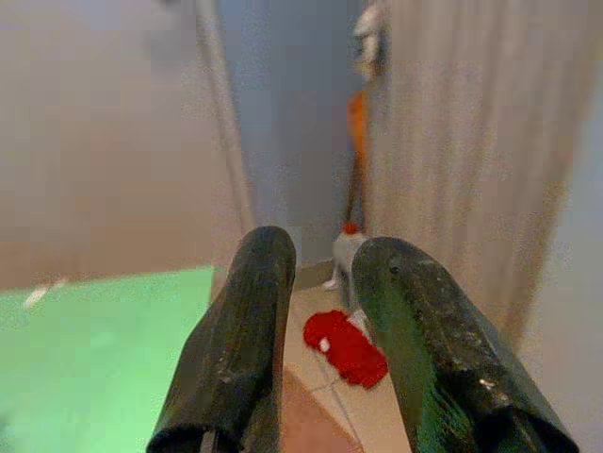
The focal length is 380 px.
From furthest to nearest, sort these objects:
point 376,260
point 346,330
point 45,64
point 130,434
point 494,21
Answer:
point 346,330 → point 45,64 → point 494,21 → point 130,434 → point 376,260

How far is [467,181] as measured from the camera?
0.49 m

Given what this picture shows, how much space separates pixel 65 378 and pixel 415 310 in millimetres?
412

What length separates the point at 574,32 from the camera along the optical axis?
324 millimetres

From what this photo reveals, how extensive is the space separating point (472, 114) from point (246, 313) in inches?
18.60

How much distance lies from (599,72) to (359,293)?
34.5 cm

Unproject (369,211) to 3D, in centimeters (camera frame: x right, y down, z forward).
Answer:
(15.0, -2.6, 82.8)

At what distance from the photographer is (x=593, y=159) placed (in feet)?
1.11

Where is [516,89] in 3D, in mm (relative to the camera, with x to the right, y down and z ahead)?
(221, -138, 389)

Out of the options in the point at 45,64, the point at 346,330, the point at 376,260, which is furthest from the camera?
the point at 346,330

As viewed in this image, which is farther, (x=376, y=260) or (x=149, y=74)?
(x=149, y=74)

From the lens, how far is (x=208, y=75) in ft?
2.85

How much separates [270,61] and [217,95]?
14.7 cm

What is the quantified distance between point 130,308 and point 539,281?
476mm

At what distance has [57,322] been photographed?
451 millimetres

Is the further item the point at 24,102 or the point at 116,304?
the point at 24,102

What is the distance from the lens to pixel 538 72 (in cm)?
36.2

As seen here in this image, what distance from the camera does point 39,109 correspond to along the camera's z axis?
2.722 ft

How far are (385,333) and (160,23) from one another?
0.91 metres

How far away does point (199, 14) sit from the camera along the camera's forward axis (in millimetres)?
819

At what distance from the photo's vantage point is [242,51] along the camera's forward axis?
0.86 metres

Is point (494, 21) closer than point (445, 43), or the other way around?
point (494, 21)

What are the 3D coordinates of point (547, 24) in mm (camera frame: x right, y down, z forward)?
(223, -180, 343)
